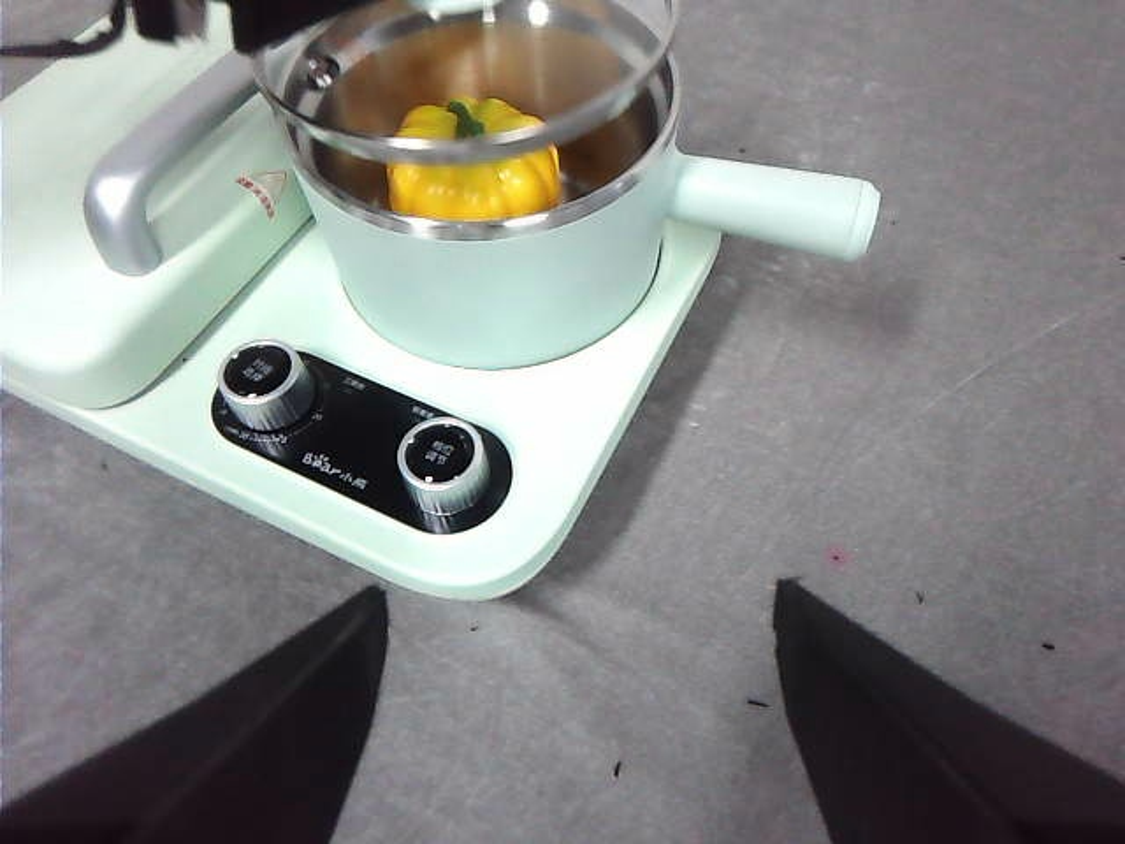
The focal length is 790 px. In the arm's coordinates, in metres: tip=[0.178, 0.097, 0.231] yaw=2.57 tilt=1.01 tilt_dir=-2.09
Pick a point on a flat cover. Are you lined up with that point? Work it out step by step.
Flat cover: at (79, 227)
Where the gripper would land, going straight down: (616, 841)
Error right in the image ≈ -0.224 m
Error up in the image ≈ 0.219 m
Image right, in the arm's axes = (cos(yaw), sin(yaw)) = (cos(2.57), sin(2.57)) = (-0.841, 0.541)
Image up, in the arm's axes = (-sin(yaw), cos(yaw)) = (-0.541, -0.841)
Move = error right × image right + error up × image up = -0.224 × (-0.841, 0.541) + 0.219 × (-0.541, -0.841) = (0.070, -0.305) m
Goal = tip + move = (0.178, 0.097) + (0.070, -0.305) = (0.248, -0.208) m
Length of the move = √(0.070² + (-0.305)²) = 0.313 m
Lined up (within 0.02 m)? 0.313 ≥ 0.02, so no
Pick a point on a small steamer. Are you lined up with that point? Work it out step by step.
Small steamer: at (501, 245)
Where the gripper would land, going straight down: (616, 841)
Error right in the image ≈ -0.034 m
Error up in the image ≈ 0.169 m
Image right, in the arm's axes = (cos(yaw), sin(yaw)) = (cos(2.57), sin(2.57)) = (-0.841, 0.541)
Image up, in the arm's axes = (-sin(yaw), cos(yaw)) = (-0.541, -0.841)
Move = error right × image right + error up × image up = -0.034 × (-0.841, 0.541) + 0.169 × (-0.541, -0.841) = (-0.063, -0.161) m
Goal = tip + move = (0.178, 0.097) + (-0.063, -0.161) = (0.115, -0.064) m
Length of the move = √((-0.063)² + (-0.161)²) = 0.173 m
Lined up (within 0.02 m)? 0.173 ≥ 0.02, so no
